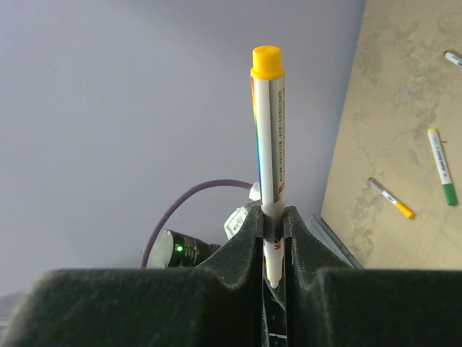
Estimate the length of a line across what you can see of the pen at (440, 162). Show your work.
Real span ≈ 12.3 cm
Endpoints: (431, 128), (453, 205)
Apparent span = sqrt((453 - 431)^2 + (205 - 128)^2) = 80 px
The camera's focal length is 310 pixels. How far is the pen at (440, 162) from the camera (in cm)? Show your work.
Distance = focal length * real span / apparent span = 310 * 12.3 / 80 = 47.7 cm
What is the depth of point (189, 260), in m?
0.328
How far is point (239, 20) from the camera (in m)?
0.675
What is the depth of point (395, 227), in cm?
56.4
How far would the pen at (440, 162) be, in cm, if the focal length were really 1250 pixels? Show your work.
Distance = focal length * real span / apparent span = 1250 * 12.3 / 80 = 192.2 cm
